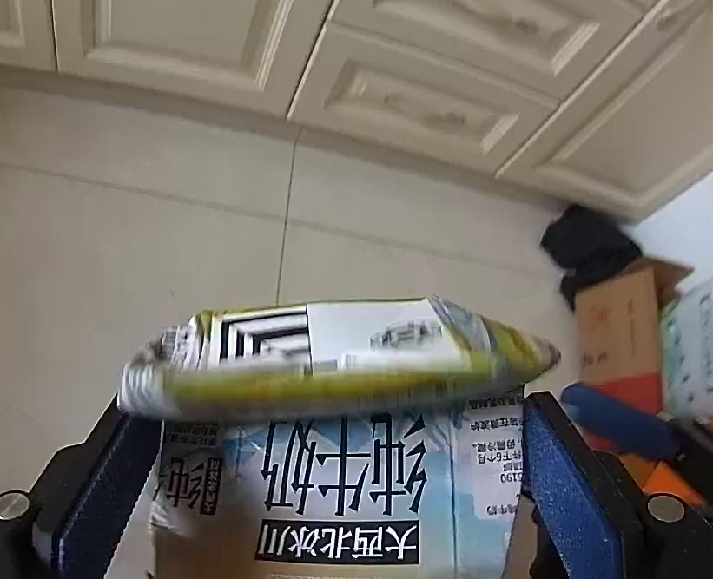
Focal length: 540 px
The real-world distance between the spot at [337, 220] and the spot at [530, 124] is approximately 35.1 cm.
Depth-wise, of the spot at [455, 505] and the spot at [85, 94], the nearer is the spot at [455, 505].
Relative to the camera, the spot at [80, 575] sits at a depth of 6.8 cm.
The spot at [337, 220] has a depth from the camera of 89.0 cm.
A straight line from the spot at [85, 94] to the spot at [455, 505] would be 90.9 cm long.
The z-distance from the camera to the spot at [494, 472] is 9.4 cm.
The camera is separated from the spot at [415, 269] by 91.1 cm.
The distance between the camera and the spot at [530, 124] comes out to 82.4 cm.
